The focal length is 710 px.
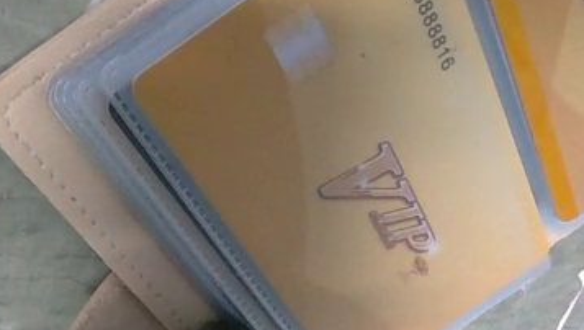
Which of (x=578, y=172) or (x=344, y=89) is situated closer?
(x=344, y=89)

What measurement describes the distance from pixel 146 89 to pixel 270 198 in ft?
0.10

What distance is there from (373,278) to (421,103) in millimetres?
36

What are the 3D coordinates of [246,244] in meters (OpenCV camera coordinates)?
(-0.008, 0.015, 0.127)

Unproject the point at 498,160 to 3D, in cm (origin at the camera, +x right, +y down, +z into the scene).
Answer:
(3.9, 0.0, 13.8)

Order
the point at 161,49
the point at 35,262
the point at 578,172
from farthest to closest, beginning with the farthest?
the point at 578,172
the point at 35,262
the point at 161,49

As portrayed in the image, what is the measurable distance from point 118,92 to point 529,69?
0.08 metres

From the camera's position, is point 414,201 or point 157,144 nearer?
point 157,144

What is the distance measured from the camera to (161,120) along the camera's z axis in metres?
0.11

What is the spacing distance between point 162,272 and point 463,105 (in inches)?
2.50

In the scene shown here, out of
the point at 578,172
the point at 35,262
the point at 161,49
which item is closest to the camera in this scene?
the point at 161,49

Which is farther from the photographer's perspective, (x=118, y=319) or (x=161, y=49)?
(x=118, y=319)

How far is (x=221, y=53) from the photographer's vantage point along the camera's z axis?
11.1 cm

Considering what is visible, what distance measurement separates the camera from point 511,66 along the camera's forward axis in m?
0.14

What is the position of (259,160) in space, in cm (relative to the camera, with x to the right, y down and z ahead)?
(-0.6, 0.0, 12.1)

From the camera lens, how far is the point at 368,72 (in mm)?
121

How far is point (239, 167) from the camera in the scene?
0.393 feet

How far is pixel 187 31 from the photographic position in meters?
0.11

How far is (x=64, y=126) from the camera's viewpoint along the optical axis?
4.52 inches

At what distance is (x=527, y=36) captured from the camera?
0.14 metres

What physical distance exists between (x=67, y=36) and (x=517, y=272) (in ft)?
0.34

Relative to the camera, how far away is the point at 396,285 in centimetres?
14.2

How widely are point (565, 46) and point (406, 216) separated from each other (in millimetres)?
43
